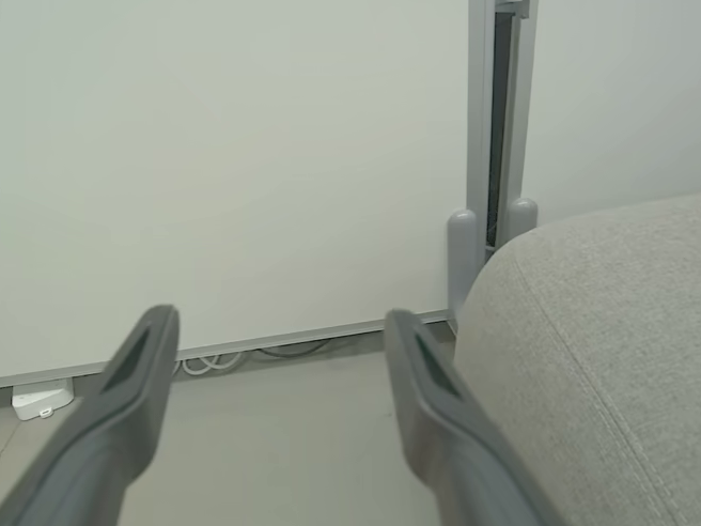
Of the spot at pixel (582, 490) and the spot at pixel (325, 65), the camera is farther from the spot at pixel (325, 65).
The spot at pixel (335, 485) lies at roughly 65.0 cm from the camera.
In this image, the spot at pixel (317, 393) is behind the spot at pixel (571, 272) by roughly 39.4 cm.
